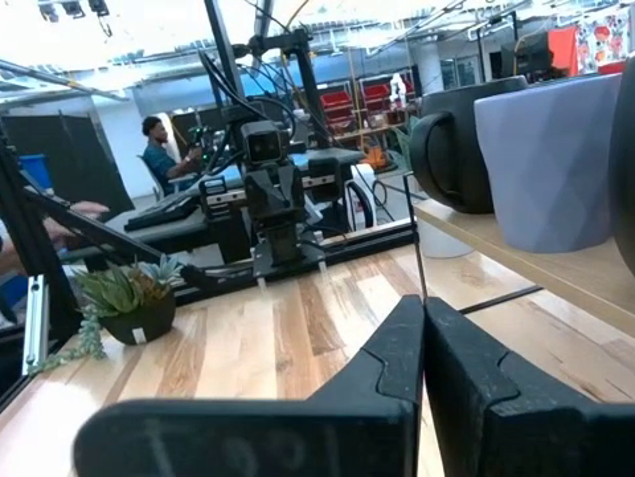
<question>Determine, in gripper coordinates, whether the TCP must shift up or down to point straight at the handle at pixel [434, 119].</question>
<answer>up</answer>
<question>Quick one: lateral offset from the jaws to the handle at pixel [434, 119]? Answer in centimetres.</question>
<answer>right 3.2</answer>
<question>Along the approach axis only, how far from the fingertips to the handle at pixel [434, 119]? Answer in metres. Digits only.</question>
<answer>0.257</answer>
